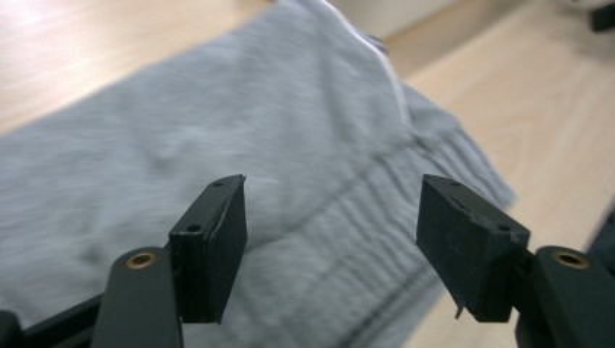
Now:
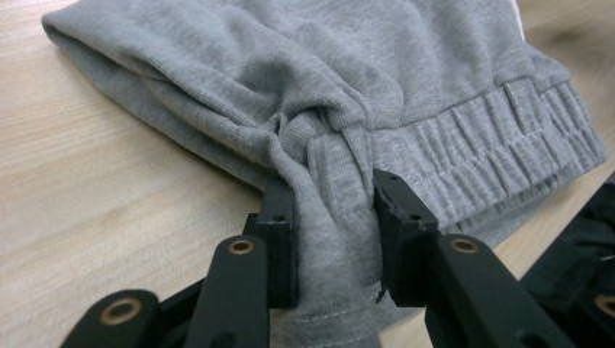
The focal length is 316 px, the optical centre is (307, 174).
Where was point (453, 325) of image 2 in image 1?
on the gripper
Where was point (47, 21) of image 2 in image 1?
out of view
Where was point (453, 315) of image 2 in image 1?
on the gripper
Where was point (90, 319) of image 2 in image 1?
on the gripper
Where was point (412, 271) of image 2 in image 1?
on the gripper
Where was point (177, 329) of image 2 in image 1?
on the gripper
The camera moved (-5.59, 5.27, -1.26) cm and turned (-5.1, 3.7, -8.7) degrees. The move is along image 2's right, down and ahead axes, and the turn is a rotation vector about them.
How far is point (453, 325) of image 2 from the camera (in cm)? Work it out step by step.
In image 1: it moves with the camera, so can't triangulate
Depth ≈ 6.4 cm
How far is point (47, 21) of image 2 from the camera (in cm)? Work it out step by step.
In image 1: out of view, so can't triangulate
Depth ≈ 13.3 cm
